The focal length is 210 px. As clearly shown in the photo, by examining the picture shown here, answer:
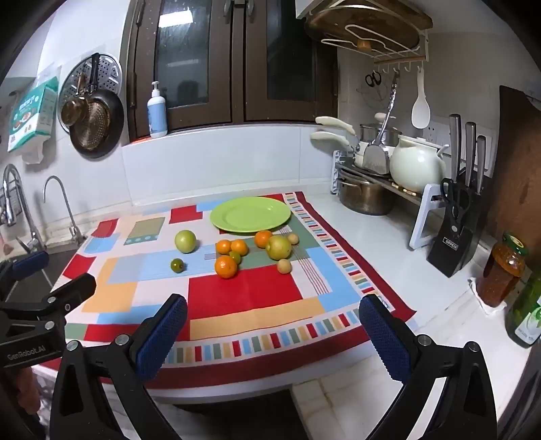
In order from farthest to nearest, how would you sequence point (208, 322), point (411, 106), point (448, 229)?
point (411, 106) → point (448, 229) → point (208, 322)

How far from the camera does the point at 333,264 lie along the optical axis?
0.402 meters

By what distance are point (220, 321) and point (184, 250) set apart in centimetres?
19.9

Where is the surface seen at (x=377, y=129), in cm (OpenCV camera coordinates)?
(31.1, -31.1, 51.5)

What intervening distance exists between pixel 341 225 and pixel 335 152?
11.25 inches

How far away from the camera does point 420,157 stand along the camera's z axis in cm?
36.5

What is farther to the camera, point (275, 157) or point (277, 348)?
point (275, 157)

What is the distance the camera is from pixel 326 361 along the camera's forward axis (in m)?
0.226

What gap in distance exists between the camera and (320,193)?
755 mm

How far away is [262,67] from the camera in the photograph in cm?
54.5

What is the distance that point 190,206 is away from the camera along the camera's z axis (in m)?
0.632

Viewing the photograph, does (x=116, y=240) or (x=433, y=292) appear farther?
(x=116, y=240)

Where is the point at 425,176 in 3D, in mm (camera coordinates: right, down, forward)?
(346, -127, 370)

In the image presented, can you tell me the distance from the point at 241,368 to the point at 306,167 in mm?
649

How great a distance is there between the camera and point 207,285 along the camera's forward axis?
1.159 feet

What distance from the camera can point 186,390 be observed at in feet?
0.603

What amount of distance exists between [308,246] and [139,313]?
0.368 m

